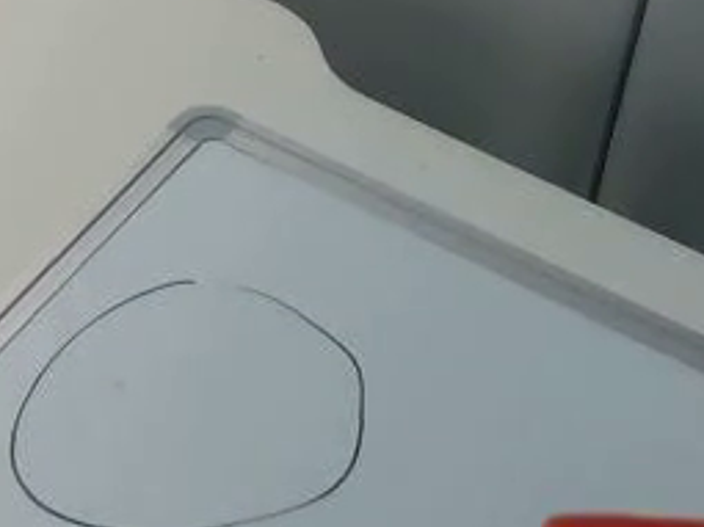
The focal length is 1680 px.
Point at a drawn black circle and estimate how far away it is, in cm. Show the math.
Pixel: (189, 406)
Edges: (17, 408), (365, 408)
Apparent size = 365 − 17 = 348 px
Real size ≈ 13.3 cm
Depth = focal length × real size / apparent size = 1680 × 13.3 / 348 = 64.2 cm
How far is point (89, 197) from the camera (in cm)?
71.7
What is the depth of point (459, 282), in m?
0.686
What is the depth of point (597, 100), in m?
0.776
